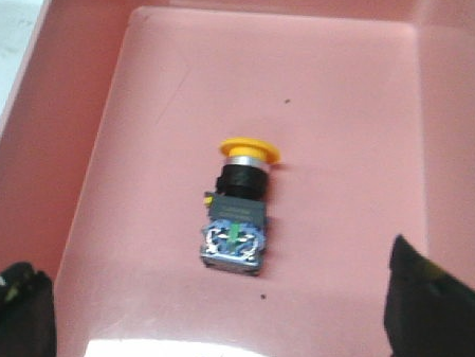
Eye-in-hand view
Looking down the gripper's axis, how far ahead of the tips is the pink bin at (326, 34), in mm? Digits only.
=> 295
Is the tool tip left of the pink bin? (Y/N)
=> Y
